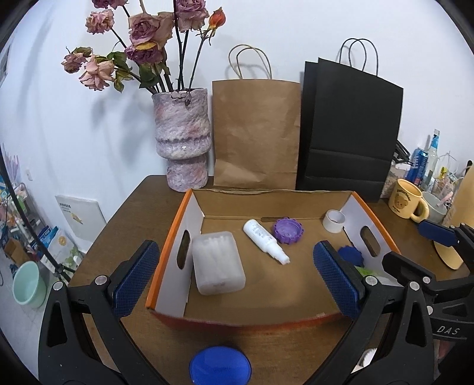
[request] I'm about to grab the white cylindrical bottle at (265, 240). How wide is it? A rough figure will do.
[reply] 28 millimetres
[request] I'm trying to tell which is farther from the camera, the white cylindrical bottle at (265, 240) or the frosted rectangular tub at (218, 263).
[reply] The white cylindrical bottle
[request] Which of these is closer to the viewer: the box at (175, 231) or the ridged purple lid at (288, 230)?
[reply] The box
